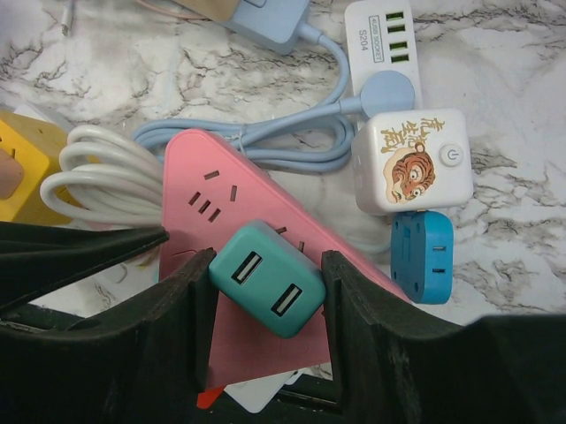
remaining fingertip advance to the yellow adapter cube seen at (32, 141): 4 inches
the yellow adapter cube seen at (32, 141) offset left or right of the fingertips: left by 6 inches
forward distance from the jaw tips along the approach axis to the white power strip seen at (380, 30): 7 inches
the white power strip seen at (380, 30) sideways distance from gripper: right by 3 inches
